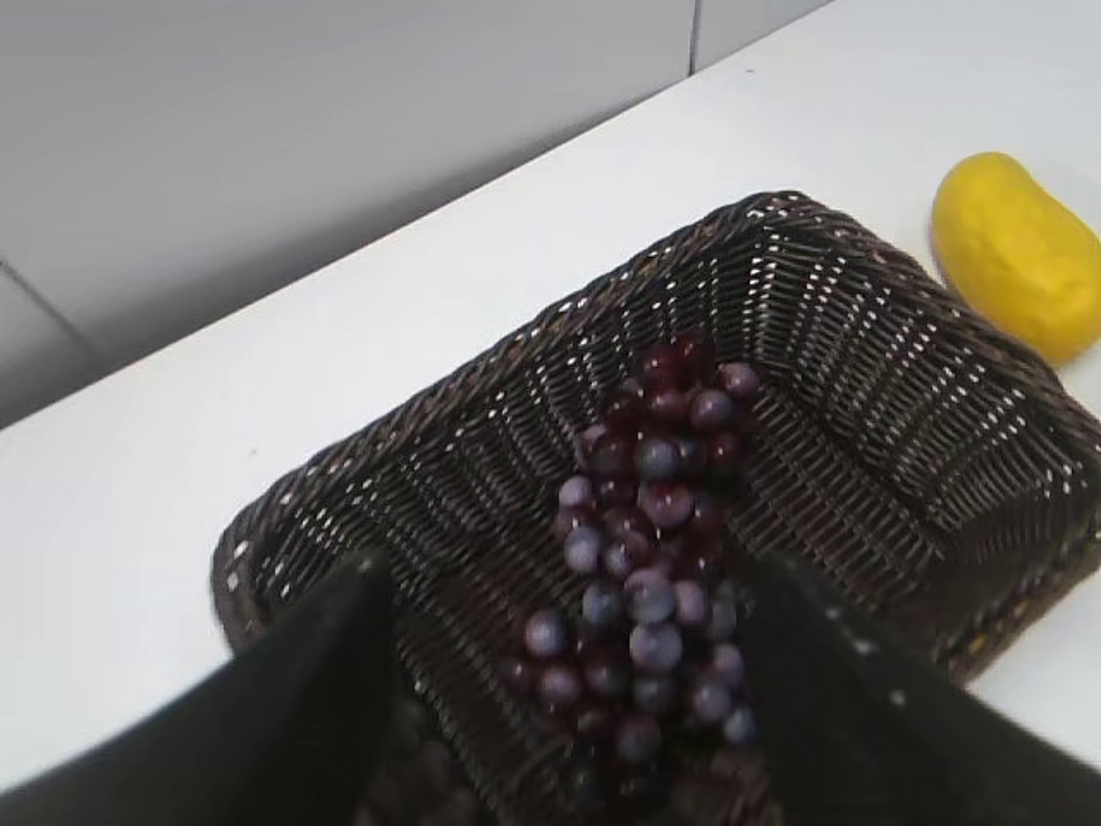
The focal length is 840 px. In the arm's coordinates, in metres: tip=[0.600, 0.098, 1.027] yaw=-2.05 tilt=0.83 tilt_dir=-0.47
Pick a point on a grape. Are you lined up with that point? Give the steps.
Grape: at (645, 577)
Going straight down, the gripper lands at: (563, 745)
Error right in the image ≈ 0.032 m
Error up in the image ≈ 0.060 m
Image right, in the arm's axes = (cos(yaw), sin(yaw)) = (cos(-2.05), sin(-2.05)) = (-0.461, -0.887)
Image up, in the arm's axes = (-sin(yaw), cos(yaw)) = (0.887, -0.461)
Move = error right · image right + error up · image up = 0.032 · (-0.461, -0.887) + 0.060 · (0.887, -0.461) = (0.038, -0.056) m
Goal = tip + move = (0.600, 0.098) + (0.038, -0.056) = (0.638, 0.042) m
Length of the move = √(0.038² + (-0.056)²) = 0.068 m
Lined up (within 0.02 m)? 0.068 ≥ 0.02, so no
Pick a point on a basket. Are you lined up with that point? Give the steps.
Basket: at (869, 343)
Going straight down, the gripper lands at: (563, 745)
Error right in the image ≈ 0.128 m
Error up in the image ≈ 0.157 m
Image right, in the arm's axes = (cos(yaw), sin(yaw)) = (cos(-2.05), sin(-2.05)) = (-0.461, -0.887)
Image up, in the arm's axes = (-sin(yaw), cos(yaw)) = (0.887, -0.461)
Move = error right · image right + error up · image up = 0.128 · (-0.461, -0.887) + 0.157 · (0.887, -0.461) = (0.080, -0.186) m
Goal = tip + move = (0.600, 0.098) + (0.080, -0.186) = (0.680, -0.088) m
Length of the move = √(0.080² + (-0.186)²) = 0.202 m
Lined up (within 0.02 m)? 0.202 ≥ 0.02, so no
